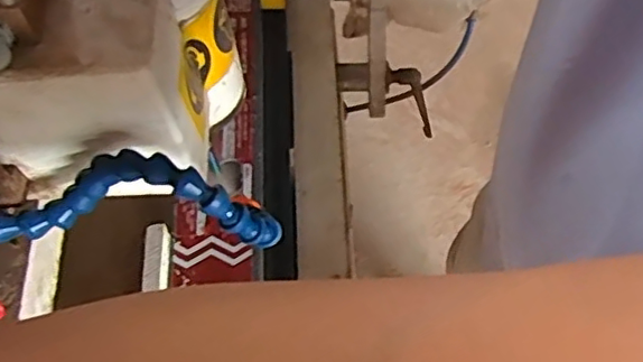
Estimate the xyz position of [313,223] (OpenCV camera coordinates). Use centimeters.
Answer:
(-0.6, 4.4, 65.9)

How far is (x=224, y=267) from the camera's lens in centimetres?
56.8

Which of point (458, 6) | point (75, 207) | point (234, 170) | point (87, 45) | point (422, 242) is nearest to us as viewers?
point (87, 45)

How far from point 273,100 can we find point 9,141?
0.424m

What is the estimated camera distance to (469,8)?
761mm

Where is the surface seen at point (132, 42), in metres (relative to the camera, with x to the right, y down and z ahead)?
(-0.080, -0.059, 0.304)

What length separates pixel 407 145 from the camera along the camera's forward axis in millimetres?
1575

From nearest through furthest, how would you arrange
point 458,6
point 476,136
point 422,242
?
1. point 458,6
2. point 422,242
3. point 476,136

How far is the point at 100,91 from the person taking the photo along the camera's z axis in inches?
12.16

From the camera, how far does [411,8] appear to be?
0.766 m

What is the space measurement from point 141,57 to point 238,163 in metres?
0.318

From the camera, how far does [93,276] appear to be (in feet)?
2.018

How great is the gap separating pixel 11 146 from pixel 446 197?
1266 millimetres

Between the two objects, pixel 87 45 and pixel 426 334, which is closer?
pixel 426 334

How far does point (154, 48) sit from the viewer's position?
0.307m

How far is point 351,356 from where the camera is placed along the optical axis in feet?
0.509

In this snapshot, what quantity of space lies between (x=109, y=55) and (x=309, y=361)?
0.635ft

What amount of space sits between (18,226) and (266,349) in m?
0.234

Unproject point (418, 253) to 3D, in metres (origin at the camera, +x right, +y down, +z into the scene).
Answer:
(0.226, 0.168, 1.460)

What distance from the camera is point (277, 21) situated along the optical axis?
0.779 meters

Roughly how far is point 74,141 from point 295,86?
440 millimetres

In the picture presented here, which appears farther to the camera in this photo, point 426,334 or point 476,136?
point 476,136

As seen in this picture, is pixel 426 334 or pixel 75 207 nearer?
pixel 426 334
